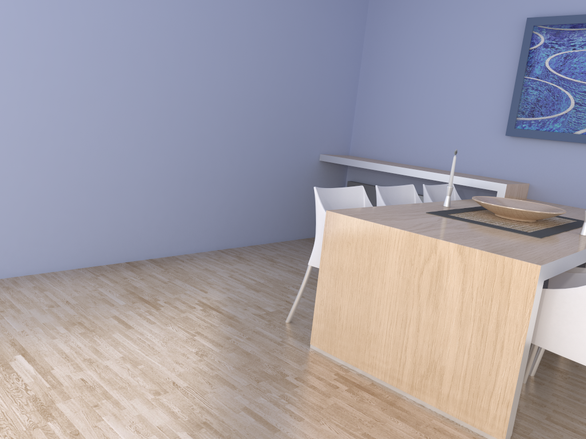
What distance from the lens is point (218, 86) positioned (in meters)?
3.92

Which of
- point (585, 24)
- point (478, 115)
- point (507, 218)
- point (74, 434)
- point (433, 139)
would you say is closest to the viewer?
point (74, 434)

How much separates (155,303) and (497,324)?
74.1 inches

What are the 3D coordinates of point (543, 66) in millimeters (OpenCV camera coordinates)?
(1898, -1165, 3847)

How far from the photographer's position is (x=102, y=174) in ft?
11.1

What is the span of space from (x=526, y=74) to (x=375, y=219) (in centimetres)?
242

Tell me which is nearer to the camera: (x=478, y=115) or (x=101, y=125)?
(x=101, y=125)

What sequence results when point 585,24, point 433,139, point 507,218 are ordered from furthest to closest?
point 433,139 → point 585,24 → point 507,218

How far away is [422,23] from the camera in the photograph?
15.1 ft

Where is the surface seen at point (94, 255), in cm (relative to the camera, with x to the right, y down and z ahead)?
(-136, 25, 348)

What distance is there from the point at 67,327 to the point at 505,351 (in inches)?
79.4

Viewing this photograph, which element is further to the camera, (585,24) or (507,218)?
(585,24)

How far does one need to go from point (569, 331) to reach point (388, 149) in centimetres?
324

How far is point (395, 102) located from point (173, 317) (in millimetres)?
3106

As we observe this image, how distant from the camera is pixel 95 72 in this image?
3227mm

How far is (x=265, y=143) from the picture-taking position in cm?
439

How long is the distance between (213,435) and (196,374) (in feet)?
1.43

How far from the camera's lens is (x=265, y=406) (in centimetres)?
202

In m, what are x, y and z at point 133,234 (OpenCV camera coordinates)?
(-1.15, 0.11, 3.66)

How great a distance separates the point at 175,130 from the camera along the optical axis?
373cm

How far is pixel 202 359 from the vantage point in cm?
235

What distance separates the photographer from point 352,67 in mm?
5009
